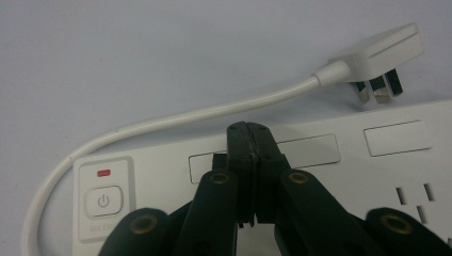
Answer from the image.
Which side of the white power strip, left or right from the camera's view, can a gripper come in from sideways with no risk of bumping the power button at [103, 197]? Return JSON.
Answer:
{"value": "right"}
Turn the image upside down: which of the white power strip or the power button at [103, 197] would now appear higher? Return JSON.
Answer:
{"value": "the power button"}
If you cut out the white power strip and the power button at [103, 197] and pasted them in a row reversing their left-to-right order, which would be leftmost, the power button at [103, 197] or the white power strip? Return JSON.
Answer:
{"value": "the white power strip"}
